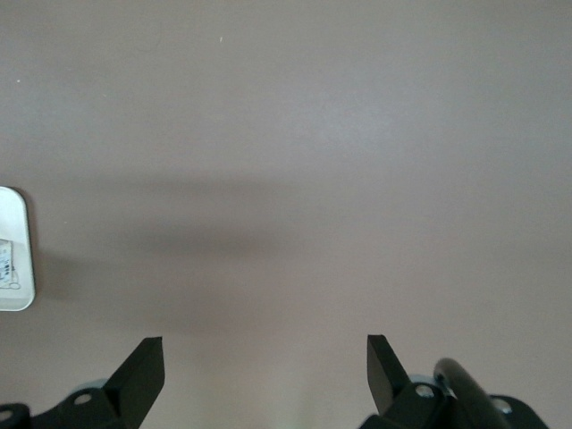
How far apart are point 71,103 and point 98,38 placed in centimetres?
10.8

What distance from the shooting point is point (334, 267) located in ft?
1.926

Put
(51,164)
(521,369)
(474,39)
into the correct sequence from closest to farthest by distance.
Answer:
(474,39), (51,164), (521,369)

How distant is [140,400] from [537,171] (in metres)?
0.636

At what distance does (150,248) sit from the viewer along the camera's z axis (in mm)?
586

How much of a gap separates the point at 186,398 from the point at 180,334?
13.2 centimetres

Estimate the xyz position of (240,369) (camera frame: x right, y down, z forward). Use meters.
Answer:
(-0.087, 0.281, 0.630)

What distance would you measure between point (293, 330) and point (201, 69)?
0.458m

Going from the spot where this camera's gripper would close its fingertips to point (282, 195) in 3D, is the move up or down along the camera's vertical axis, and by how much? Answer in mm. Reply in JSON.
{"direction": "up", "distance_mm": 93}

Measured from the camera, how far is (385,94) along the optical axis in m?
0.529

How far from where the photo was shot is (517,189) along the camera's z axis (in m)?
0.555

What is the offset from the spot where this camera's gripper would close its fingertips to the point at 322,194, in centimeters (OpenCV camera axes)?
(6.6, -9.5, 39.9)

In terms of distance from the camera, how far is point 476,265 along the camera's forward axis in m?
0.582

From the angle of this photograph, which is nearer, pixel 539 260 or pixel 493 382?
pixel 539 260

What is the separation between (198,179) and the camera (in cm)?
56.1

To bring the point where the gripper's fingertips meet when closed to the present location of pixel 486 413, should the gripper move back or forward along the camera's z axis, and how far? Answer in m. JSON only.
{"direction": "back", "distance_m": 0.071}

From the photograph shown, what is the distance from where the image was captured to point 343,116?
0.537 m

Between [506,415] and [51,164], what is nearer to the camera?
[506,415]

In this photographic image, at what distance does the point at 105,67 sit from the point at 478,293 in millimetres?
714

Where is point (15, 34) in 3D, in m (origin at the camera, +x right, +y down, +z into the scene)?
(-0.413, -0.275, 0.522)

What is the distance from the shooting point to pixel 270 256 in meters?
0.585

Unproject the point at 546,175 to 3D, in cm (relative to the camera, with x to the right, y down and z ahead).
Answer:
(41.5, -6.5, 55.0)

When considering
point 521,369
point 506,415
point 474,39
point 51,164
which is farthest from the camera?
point 521,369

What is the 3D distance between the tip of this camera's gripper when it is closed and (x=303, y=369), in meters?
0.515

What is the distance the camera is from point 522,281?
587 mm

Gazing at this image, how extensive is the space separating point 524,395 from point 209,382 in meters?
0.581

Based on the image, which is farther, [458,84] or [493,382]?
[493,382]
